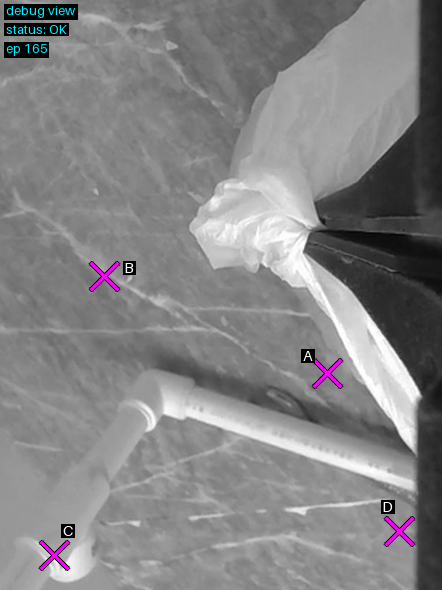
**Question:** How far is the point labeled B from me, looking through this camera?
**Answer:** 51.1 cm

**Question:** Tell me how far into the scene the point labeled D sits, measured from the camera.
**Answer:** 54.5 cm

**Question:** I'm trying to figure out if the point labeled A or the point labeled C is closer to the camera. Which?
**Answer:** the point labeled C

